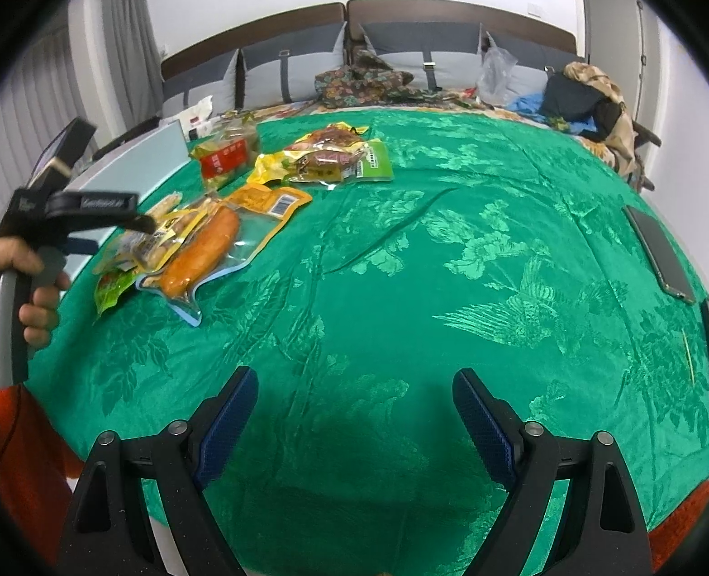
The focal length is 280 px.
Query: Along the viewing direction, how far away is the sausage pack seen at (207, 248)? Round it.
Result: About 8 inches.
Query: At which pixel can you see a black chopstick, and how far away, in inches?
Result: Can't see any black chopstick.
